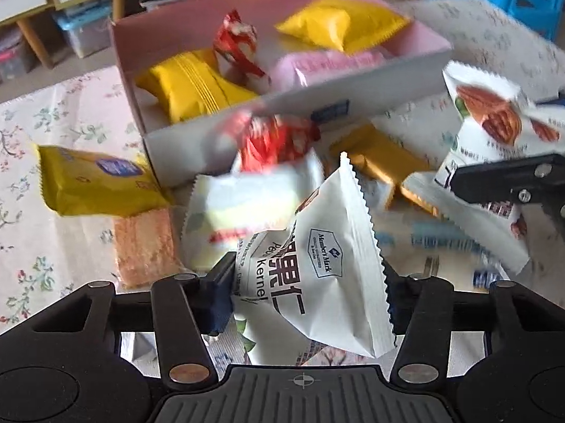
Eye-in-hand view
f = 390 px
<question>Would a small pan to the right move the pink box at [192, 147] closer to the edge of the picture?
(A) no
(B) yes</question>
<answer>B</answer>
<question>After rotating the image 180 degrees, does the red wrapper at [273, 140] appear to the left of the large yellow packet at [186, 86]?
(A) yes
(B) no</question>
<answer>A</answer>
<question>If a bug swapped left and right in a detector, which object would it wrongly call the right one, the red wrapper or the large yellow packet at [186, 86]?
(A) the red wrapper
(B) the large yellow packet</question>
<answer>B</answer>
